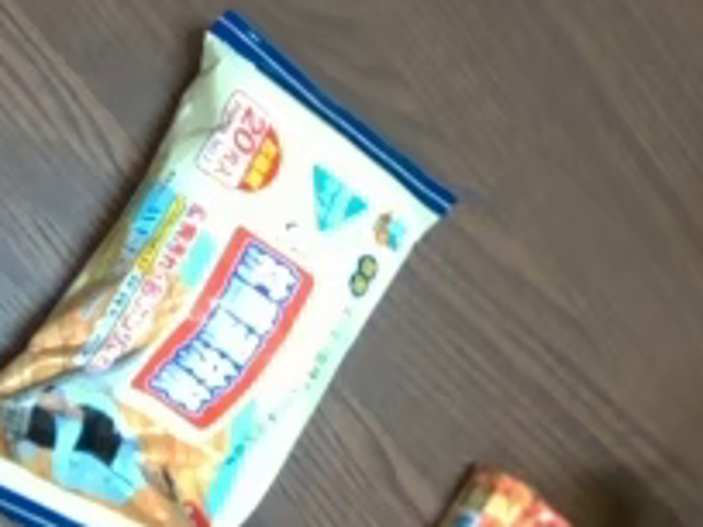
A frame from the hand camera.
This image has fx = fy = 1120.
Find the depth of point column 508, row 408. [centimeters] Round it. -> About 57 cm from the camera.
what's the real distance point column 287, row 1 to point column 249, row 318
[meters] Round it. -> About 0.15 m, straight-line.
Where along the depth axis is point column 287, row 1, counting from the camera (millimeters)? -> Maybe 513 mm.
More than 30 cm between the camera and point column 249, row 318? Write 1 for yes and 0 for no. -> 1
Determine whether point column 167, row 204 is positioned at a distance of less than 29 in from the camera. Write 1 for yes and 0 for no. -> 1
